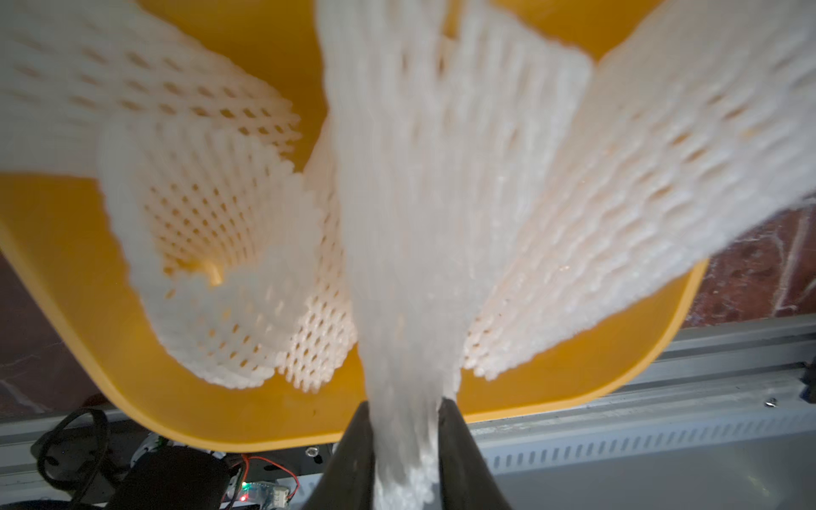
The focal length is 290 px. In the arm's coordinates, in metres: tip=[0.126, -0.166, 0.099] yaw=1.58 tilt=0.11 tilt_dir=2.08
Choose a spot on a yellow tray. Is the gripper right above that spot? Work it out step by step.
Yellow tray: pixel (228, 24)
Going straight down, the gripper lands at: (406, 415)
Error right in the picture ≈ -0.048 m
Error up in the picture ≈ 0.109 m
Picture right, in the arm's axes = (cos(yaw), sin(yaw)) = (cos(1.58), sin(1.58)) = (-0.009, 1.000)
Picture up, in the arm's axes = (-sin(yaw), cos(yaw)) = (-1.000, -0.009)
Move = error right × picture right + error up × picture up = -0.048 × (-0.009, 1.000) + 0.109 × (-1.000, -0.009) = (-0.109, -0.049) m
Goal = tip + move = (0.126, -0.166) + (-0.109, -0.049) = (0.017, -0.215) m
Distance to move = √((-0.109)² + (-0.049)²) = 0.120 m
Lined up (within 0.02 m)? 0.120 ≥ 0.02, so no
